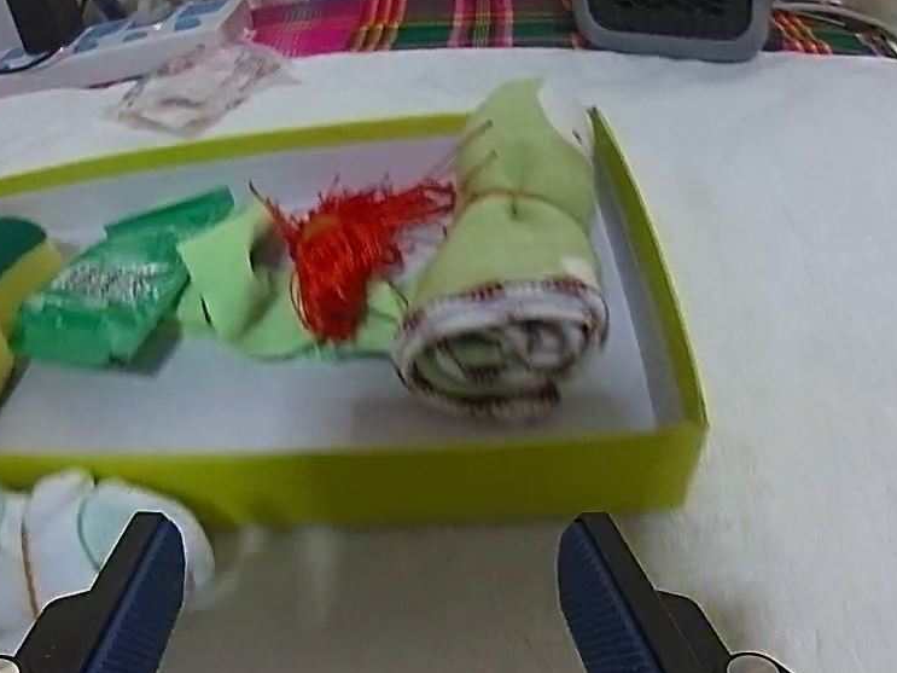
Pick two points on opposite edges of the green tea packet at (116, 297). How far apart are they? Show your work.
Real size ≈ 8.4 cm
Edge pixels: (48, 362), (228, 191)
Apparent size = √((228 − 48)² + (362 − 191)²) = 248 px
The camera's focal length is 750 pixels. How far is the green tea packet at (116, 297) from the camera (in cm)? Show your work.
Depth = focal length × real size / apparent size = 750 × 8.4 / 248 = 25.4 cm
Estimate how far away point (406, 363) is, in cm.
18.7
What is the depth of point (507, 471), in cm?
16.0
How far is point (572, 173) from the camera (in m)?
0.20
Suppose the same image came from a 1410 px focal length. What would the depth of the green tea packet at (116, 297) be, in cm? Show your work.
Depth = focal length × real size / apparent size = 1410 × 8.4 / 248 = 47.8 cm
